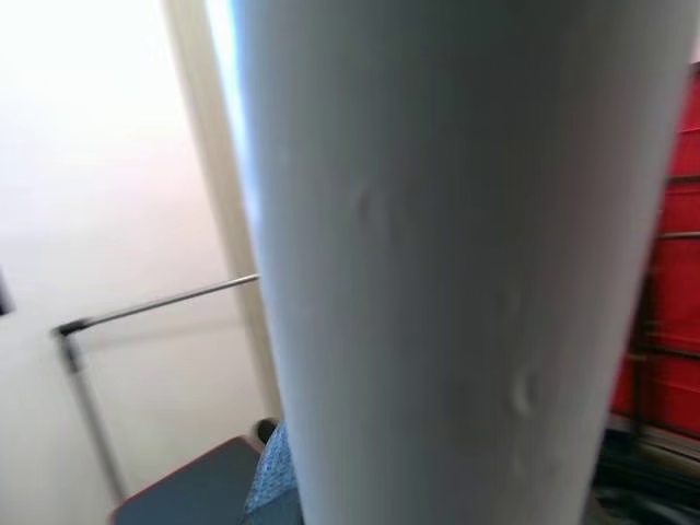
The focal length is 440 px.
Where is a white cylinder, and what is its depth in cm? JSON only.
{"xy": [453, 159], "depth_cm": 5.6}
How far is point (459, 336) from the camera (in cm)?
6.6
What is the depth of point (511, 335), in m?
0.07
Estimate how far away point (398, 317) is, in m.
0.07
